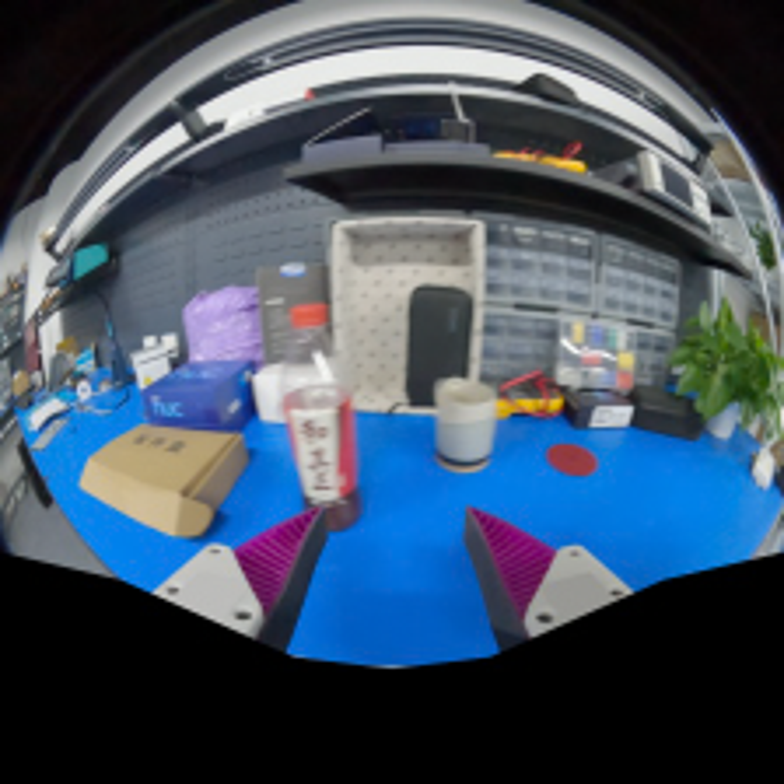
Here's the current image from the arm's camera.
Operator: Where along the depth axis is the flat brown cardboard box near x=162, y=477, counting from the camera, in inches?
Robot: approx. 12.5 in
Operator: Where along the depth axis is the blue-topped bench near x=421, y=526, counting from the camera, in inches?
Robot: approx. 14.2 in
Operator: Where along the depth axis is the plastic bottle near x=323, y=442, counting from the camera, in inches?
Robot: approx. 12.0 in
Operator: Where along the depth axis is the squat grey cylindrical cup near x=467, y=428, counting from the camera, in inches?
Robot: approx. 17.2 in
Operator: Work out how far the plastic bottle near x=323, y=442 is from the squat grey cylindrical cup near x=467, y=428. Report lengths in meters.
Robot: approx. 0.223 m
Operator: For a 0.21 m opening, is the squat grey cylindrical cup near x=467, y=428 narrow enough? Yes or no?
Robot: yes
